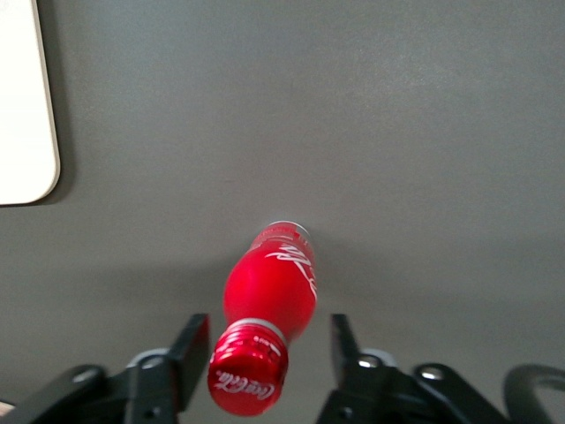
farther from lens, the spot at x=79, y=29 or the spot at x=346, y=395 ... the spot at x=79, y=29
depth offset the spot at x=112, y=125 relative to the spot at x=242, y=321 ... 0.164m
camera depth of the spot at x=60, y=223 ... 0.303m
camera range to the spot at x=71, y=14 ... 0.278m
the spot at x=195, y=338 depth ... 0.135m
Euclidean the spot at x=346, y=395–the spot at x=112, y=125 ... 0.289m
